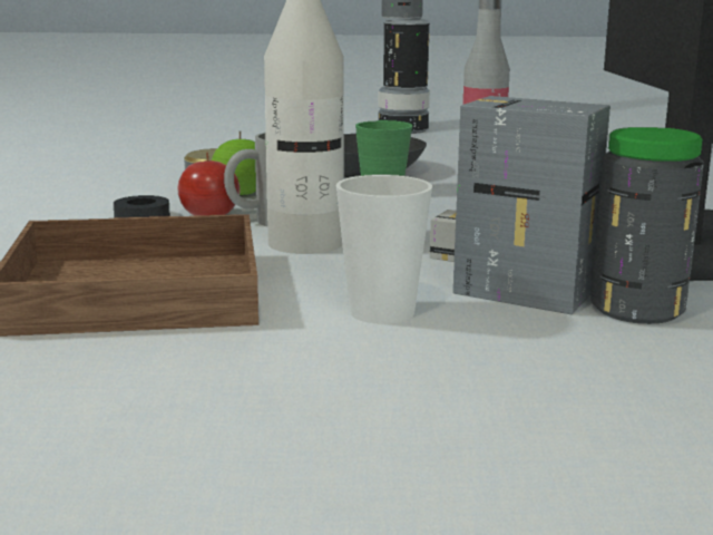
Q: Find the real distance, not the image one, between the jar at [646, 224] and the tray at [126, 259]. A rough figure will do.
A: Approx. 0.47 meters.
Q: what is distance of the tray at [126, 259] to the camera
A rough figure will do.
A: Approx. 0.92 meters.
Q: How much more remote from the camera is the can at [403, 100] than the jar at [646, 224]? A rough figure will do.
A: Approx. 0.83 meters.
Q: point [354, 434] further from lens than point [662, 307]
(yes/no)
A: No.
